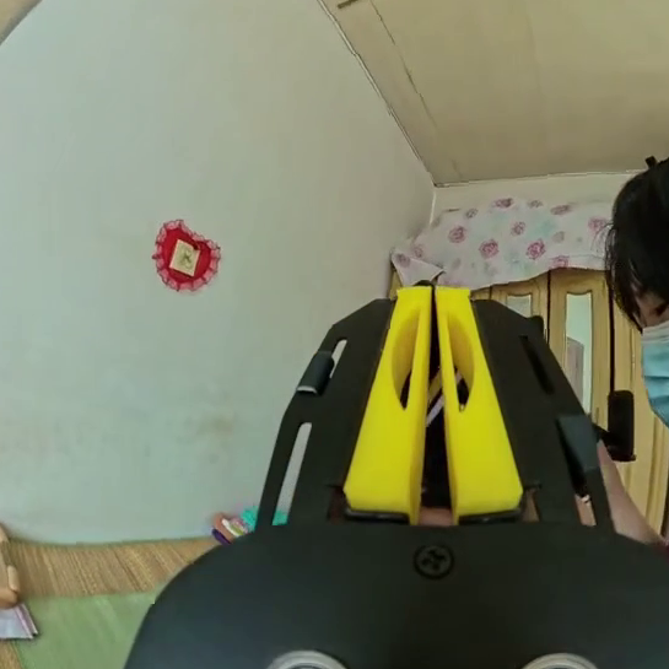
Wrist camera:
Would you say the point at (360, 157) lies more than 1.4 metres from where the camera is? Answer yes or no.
yes

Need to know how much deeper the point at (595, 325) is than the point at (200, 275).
~0.24 metres

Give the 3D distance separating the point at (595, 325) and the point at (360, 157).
~2.12 metres

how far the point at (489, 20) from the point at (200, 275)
~2.23 metres

